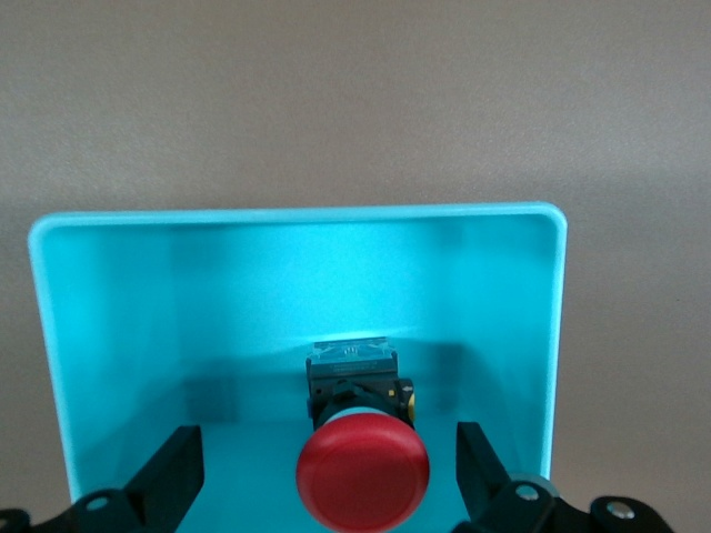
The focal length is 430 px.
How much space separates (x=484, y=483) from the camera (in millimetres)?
116

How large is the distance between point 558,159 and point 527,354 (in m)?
0.094

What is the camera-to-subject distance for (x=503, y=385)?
0.161m

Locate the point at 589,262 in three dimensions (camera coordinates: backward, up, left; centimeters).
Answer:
(-19.6, 0.4, -10.6)

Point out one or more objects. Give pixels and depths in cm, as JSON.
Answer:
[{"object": "cyan bin", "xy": [157, 301], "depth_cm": 17.4}, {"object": "red button", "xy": [363, 472], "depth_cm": 11.9}]

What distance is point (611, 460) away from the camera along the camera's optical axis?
0.216 m

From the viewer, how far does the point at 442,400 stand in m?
0.202

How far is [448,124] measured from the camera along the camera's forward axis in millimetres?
181

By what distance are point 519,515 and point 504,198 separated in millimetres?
130

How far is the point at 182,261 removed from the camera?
183 millimetres

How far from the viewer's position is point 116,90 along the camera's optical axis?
0.170 metres

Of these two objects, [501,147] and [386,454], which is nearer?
[386,454]

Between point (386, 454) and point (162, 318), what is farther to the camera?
point (162, 318)

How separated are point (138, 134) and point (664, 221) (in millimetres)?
233

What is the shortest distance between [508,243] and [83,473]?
0.151 meters

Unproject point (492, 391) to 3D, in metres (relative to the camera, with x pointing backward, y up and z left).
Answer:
(-0.172, -0.048, -0.053)

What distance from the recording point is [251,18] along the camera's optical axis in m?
0.168

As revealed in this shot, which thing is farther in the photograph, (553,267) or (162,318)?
(162,318)
